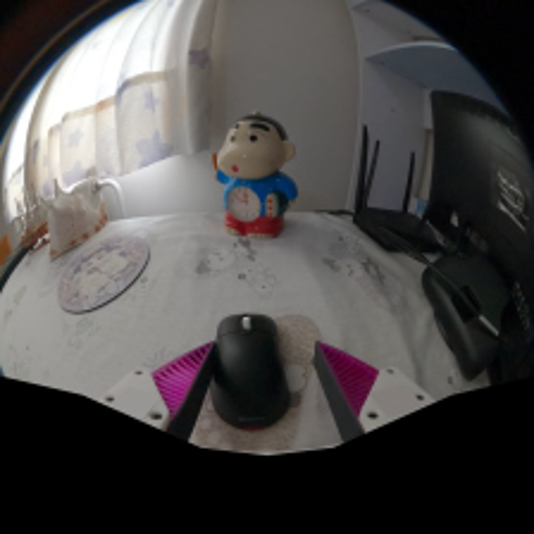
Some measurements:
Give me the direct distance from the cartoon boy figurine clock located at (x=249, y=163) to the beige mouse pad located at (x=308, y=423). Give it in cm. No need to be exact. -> 33 cm
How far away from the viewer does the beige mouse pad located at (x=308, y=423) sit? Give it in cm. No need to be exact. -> 14 cm
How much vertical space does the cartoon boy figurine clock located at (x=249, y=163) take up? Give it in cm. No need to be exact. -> 20 cm
